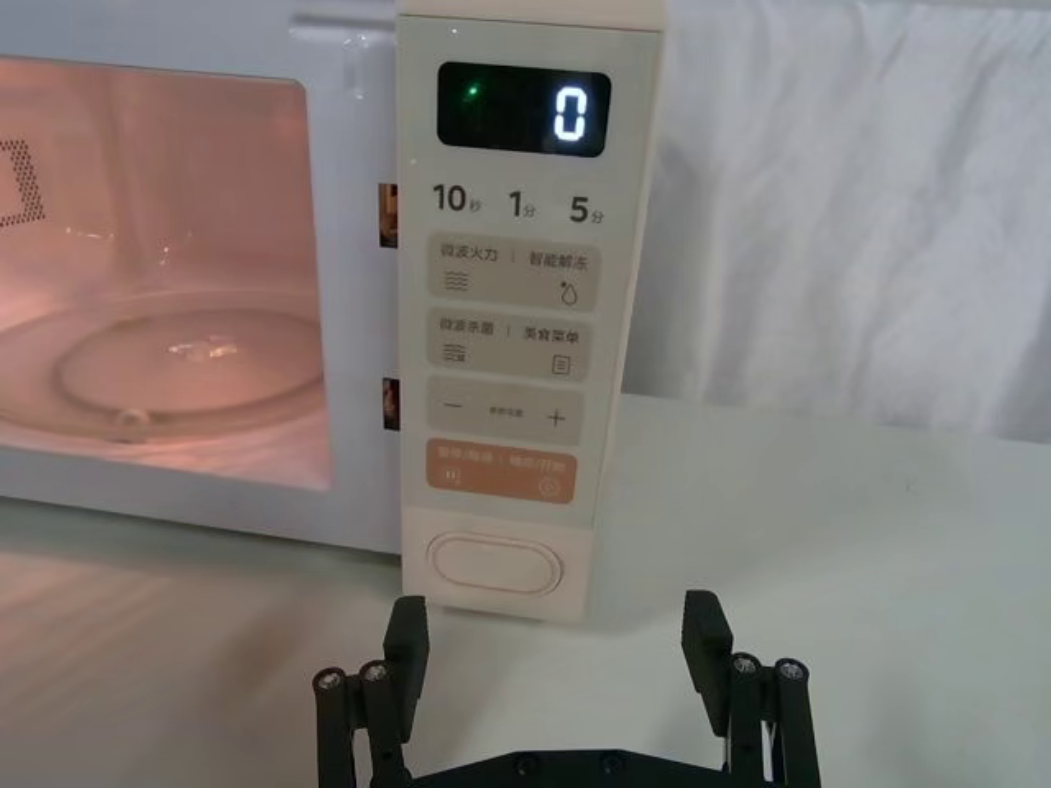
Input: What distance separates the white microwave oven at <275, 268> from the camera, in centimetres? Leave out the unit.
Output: 54.9
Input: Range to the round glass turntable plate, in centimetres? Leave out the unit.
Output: 40.8
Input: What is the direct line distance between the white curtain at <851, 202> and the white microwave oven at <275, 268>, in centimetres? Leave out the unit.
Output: 48.1
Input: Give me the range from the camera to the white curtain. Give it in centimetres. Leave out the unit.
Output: 52.2
